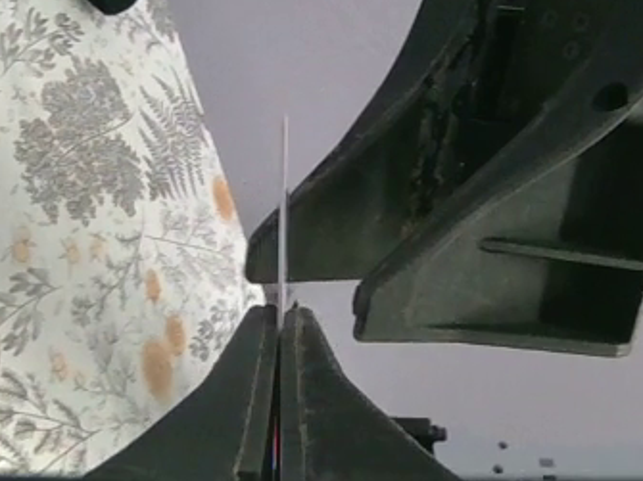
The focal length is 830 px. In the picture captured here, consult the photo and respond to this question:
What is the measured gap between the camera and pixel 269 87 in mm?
741

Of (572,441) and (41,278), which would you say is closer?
(41,278)

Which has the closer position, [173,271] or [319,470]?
[319,470]

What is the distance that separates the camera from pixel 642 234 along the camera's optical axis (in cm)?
20.8

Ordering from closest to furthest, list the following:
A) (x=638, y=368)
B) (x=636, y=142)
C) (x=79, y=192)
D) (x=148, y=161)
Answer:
(x=636, y=142) → (x=79, y=192) → (x=148, y=161) → (x=638, y=368)

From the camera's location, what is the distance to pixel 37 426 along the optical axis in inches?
15.48

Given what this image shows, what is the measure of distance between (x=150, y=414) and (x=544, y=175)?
370 mm

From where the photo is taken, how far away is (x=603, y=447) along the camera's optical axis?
79.3 cm

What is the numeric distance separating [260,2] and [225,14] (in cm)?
3.3

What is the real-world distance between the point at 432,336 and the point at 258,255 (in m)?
0.050

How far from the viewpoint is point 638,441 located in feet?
2.587

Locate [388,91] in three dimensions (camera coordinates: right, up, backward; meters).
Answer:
(0.019, 0.042, -0.233)

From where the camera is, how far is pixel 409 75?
0.764 feet

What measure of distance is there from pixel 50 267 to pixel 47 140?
76mm

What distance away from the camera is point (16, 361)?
38.9 centimetres

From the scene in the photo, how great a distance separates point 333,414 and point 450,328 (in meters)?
0.099

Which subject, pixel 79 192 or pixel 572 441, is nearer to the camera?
pixel 79 192

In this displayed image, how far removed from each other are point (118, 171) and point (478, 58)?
0.343 m

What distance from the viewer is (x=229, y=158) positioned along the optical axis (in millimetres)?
765

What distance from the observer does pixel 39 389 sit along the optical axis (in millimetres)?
401

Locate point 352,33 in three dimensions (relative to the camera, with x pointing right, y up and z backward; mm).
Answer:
(26, 180, -715)

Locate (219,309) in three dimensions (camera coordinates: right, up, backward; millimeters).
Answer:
(-80, -53, -641)

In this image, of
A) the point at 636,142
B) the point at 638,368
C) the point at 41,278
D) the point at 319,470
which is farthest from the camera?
the point at 638,368
